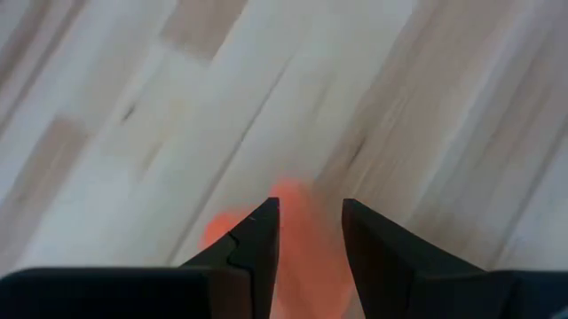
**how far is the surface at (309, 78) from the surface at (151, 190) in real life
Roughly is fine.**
approximately 10 cm

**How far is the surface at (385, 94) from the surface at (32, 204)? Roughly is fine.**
approximately 22 cm

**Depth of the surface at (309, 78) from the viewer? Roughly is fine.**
approximately 14 cm

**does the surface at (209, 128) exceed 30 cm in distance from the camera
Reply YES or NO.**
NO

